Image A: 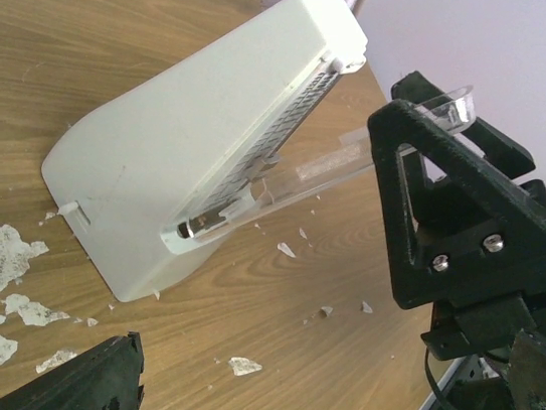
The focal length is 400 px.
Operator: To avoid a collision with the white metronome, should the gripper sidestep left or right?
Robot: right
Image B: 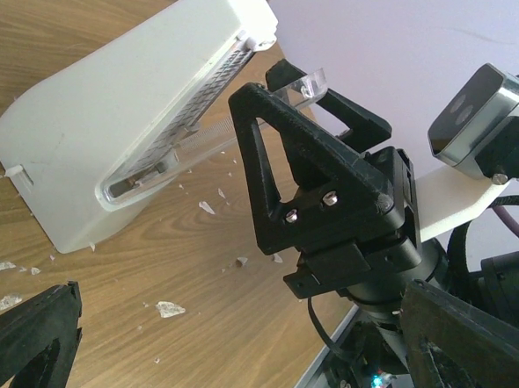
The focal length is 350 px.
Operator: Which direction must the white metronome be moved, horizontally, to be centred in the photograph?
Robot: right
